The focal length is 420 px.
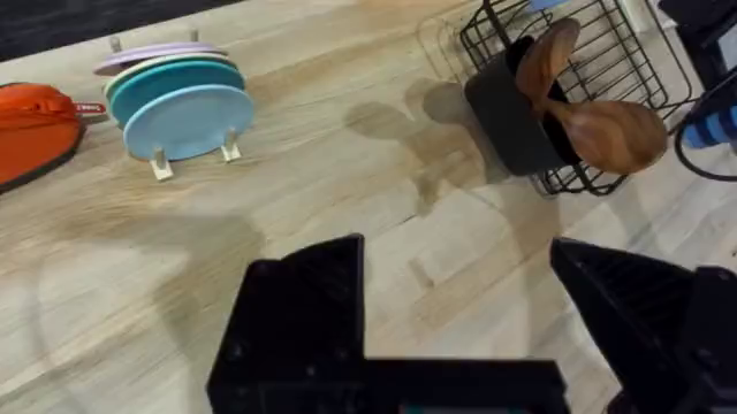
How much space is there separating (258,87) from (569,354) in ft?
1.774

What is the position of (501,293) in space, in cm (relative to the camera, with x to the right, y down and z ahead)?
(18.2, 10.7, 56.0)

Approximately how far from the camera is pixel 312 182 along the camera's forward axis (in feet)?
1.579

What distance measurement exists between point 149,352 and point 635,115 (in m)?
0.501

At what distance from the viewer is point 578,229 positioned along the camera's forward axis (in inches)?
24.96

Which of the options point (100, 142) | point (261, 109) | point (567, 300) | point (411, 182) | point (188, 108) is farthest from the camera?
point (567, 300)

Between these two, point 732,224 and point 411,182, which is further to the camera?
point 732,224

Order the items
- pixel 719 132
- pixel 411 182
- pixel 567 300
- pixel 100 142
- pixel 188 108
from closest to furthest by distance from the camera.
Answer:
pixel 188 108 → pixel 100 142 → pixel 411 182 → pixel 567 300 → pixel 719 132

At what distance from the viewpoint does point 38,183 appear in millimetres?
380

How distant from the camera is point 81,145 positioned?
1.305ft

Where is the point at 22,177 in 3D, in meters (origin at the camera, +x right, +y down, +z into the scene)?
(-0.301, -0.031, 0.370)

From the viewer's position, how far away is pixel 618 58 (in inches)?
28.66

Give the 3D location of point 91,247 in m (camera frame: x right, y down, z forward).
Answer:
(-0.251, 0.032, 0.388)

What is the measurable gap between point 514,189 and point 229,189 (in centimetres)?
38.5

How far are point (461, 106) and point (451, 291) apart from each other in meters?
0.253

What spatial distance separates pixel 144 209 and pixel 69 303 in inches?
4.03

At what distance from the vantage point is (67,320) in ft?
1.219

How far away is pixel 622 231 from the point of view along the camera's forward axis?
2.203 feet

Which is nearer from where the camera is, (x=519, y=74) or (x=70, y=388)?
(x=70, y=388)

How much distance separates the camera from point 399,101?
0.544 metres

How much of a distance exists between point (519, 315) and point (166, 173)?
464 millimetres

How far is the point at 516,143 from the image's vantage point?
0.514 meters

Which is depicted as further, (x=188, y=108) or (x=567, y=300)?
(x=567, y=300)
